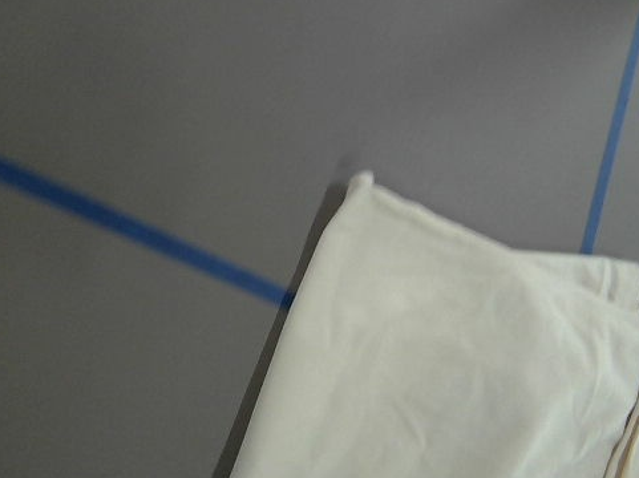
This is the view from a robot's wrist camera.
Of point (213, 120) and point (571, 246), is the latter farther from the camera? Yes.
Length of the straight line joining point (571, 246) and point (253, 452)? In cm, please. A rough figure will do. 21
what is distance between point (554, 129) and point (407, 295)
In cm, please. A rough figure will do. 14
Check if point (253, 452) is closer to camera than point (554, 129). Yes.
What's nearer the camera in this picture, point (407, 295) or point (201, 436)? point (201, 436)
